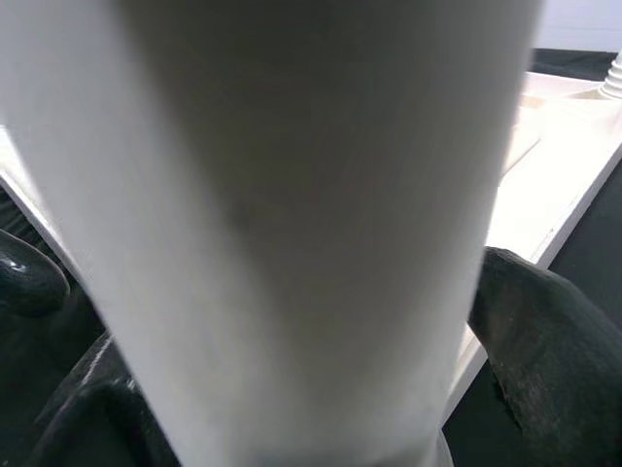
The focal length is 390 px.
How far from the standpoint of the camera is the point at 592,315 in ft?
0.20

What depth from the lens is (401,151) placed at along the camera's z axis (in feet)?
0.15

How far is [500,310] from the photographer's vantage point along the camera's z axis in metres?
0.07

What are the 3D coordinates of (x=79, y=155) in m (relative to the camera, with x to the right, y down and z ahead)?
(-0.031, -0.010, 0.052)

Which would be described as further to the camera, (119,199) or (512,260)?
(512,260)

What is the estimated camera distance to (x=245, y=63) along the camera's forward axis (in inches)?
1.41

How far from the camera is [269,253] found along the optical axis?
0.06 meters

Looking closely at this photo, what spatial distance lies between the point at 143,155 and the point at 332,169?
22 mm

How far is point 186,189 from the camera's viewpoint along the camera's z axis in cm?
4.5

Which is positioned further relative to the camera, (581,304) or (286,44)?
(581,304)

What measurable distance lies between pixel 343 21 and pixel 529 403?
6.5 cm

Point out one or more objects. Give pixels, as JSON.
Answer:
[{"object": "leg", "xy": [311, 224]}]

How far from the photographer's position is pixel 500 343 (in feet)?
0.23

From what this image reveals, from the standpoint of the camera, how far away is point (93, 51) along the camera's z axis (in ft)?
0.14

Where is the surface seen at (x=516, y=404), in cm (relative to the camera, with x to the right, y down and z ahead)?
(3.5, 3.0, 6.7)

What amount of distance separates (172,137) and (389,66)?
2.3cm

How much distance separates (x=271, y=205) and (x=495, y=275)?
0.04 m
